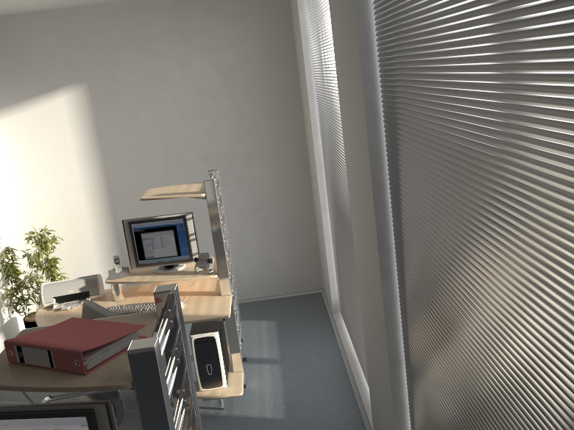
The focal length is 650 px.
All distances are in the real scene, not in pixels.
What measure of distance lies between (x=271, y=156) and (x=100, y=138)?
1613mm

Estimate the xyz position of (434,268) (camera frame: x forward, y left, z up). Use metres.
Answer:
(2.12, -0.48, -0.18)

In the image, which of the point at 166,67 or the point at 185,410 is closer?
the point at 185,410

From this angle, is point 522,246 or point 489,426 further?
point 489,426

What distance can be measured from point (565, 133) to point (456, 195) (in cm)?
68

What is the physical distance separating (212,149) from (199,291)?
6.24 ft

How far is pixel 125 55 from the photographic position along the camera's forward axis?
6.04 meters

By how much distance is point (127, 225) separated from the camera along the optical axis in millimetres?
4760

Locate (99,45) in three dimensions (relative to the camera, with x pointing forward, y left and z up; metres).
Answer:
(6.01, 1.70, 1.54)

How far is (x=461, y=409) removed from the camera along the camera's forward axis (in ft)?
6.60

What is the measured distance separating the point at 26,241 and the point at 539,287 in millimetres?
5909

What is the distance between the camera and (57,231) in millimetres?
6354

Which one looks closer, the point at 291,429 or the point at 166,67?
the point at 291,429

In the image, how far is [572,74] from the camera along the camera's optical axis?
1043 millimetres

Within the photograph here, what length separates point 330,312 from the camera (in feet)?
19.5

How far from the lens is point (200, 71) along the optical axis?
6.11 m

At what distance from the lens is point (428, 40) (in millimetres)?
1842

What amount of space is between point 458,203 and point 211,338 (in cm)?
297

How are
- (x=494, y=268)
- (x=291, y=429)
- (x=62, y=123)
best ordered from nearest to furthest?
(x=494, y=268), (x=291, y=429), (x=62, y=123)

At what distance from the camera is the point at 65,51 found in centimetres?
601

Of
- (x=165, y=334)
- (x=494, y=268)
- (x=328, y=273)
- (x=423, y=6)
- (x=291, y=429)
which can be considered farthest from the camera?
(x=328, y=273)

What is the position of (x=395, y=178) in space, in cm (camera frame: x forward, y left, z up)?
(257, -43, 14)

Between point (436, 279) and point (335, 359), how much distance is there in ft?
10.1
